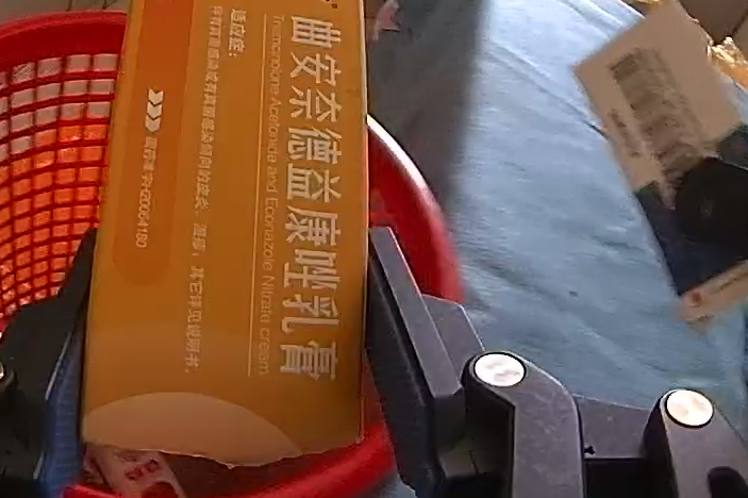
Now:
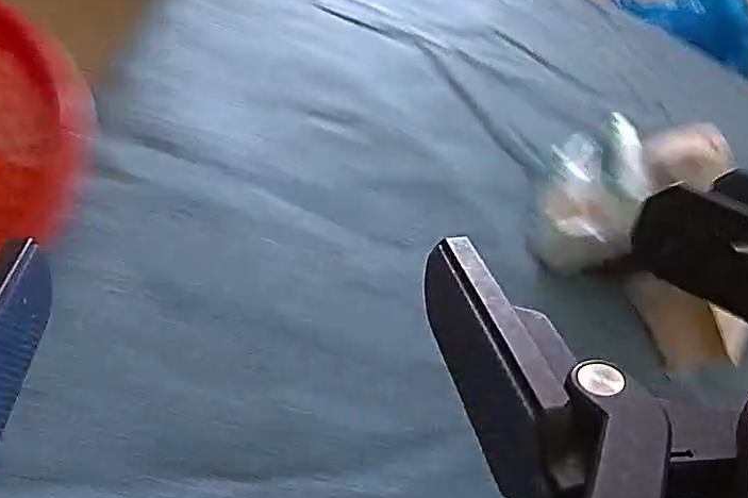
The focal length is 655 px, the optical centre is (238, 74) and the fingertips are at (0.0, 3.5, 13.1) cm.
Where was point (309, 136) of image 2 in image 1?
[599, 264]
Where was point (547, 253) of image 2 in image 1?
out of view
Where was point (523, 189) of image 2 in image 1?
[742, 325]
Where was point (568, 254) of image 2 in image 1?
out of view
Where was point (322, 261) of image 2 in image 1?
[613, 384]
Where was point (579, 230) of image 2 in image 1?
out of view
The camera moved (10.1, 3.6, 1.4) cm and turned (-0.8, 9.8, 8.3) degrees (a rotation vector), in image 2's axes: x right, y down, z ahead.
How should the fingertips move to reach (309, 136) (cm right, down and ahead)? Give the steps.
Same point in image 1: (599, 264)
Lens distortion: too large to triangulate
Depth ~ 27.4 cm
Right of the camera = (x - centre x) * depth / focal length = (309 - 238) * 27.4 / 655 = 3.0 cm
Down from the camera = (y - centre y) * depth / focal length = (136 - 74) * 27.4 / 655 = 2.6 cm
Offset = (right, down, depth) - fingertips = (3.0, 2.6, 27.4) - (0.0, 3.5, 13.1) = (3.0, -0.9, 14.3) cm
Would closing now pinch that exact spot? no
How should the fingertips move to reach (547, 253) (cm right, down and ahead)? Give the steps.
Same point in image 1: out of view, so can't triangulate
Depth ~ 24.8 cm
Right of the camera ~ 13.1 cm
Down from the camera ~ 7.6 cm
Offset = (right, down, depth) - fingertips = (13.1, 7.6, 24.8) - (0.0, 3.5, 13.1) = (13.1, 4.1, 11.7) cm
Would closing now pinch that exact spot? no
